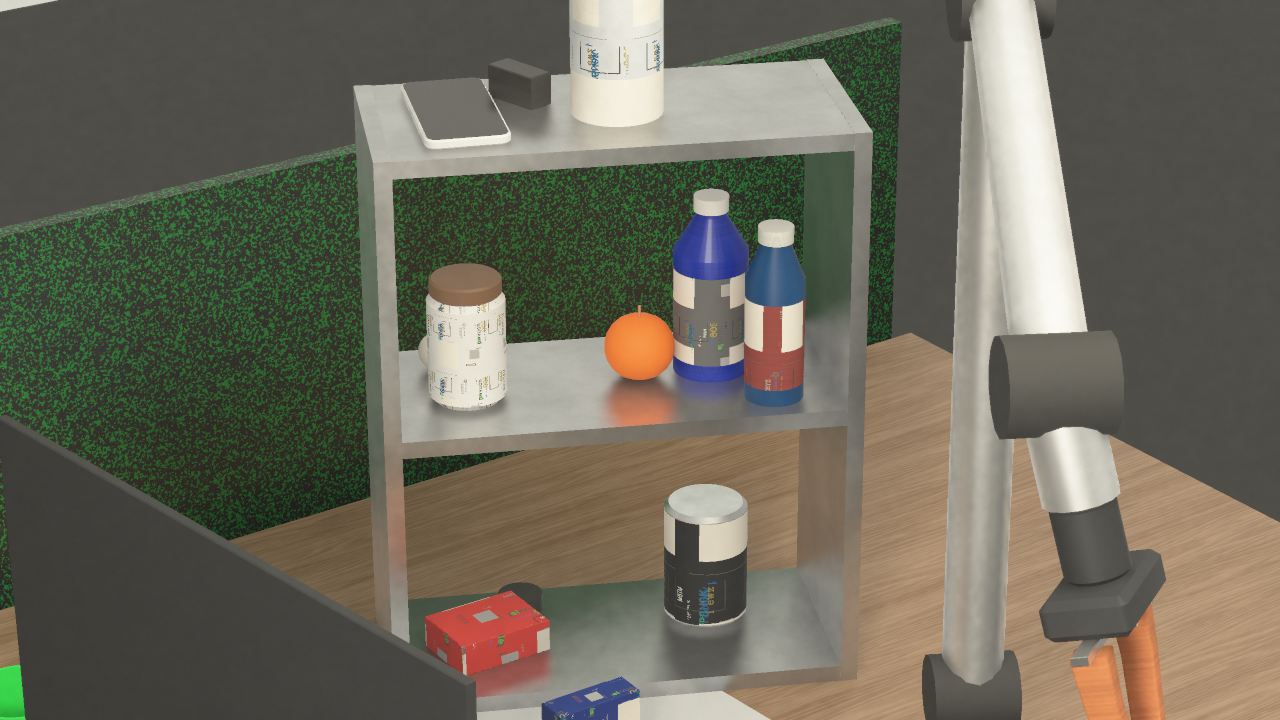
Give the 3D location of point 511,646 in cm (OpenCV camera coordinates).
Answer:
(-11.2, 24.9, 277.0)

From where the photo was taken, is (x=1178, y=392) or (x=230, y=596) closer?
(x=230, y=596)

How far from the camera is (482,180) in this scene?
3108 millimetres

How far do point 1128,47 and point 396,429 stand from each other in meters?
4.58

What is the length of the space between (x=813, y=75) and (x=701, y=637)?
50.8 centimetres

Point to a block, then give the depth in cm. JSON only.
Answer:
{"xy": [519, 84], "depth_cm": 261.8}

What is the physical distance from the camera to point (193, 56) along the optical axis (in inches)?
271.86

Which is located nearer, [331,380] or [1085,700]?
[1085,700]

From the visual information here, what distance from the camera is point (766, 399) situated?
2.67m

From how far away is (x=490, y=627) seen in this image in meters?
2.77

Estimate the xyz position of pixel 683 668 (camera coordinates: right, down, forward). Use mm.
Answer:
(38, 267, 2765)

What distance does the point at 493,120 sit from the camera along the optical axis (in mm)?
2573

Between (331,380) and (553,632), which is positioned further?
(331,380)

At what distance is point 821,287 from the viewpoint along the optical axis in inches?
107.76

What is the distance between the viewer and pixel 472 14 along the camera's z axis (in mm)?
7164

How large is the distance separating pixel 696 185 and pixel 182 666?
49.00 inches

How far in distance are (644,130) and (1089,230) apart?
350.6cm

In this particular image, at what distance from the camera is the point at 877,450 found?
3.19 m

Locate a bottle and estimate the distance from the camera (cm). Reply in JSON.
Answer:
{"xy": [709, 293], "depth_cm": 268.3}
